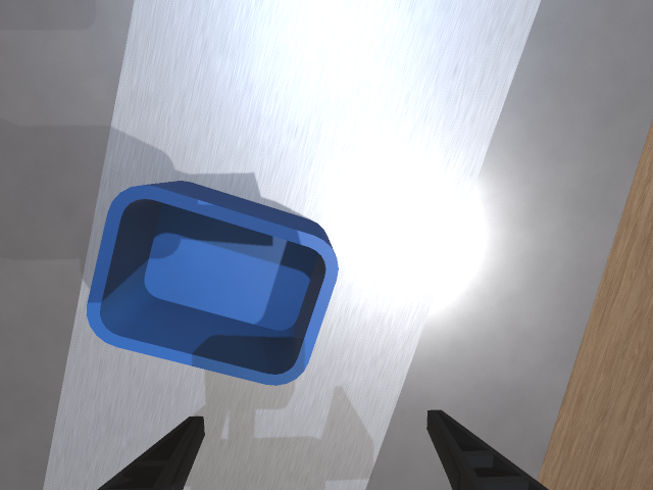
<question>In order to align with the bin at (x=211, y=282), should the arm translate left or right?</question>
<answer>The bin at (x=211, y=282)? left.</answer>
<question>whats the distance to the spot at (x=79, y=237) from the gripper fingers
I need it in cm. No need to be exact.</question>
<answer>roughly 22cm</answer>
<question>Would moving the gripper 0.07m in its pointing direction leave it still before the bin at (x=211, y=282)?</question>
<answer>Yes</answer>
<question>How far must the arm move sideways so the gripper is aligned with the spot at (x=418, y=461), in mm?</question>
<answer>81mm right, roughly.</answer>
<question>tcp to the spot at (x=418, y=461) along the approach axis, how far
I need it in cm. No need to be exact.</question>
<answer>16cm in the pointing direction.</answer>
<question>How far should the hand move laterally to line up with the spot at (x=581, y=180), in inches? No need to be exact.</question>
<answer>7in right to line up with the spot at (x=581, y=180).</answer>
